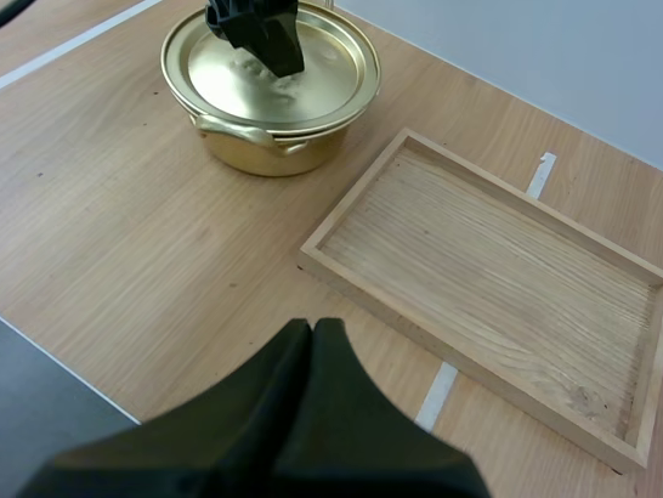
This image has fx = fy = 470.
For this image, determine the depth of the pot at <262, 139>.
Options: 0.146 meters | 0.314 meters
0.314 meters

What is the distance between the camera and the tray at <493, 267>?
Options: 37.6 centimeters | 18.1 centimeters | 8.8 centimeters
37.6 centimeters

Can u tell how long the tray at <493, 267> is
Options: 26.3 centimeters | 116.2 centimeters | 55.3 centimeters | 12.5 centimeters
26.3 centimeters

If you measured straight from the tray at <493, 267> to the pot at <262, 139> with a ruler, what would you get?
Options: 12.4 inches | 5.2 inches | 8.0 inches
8.0 inches

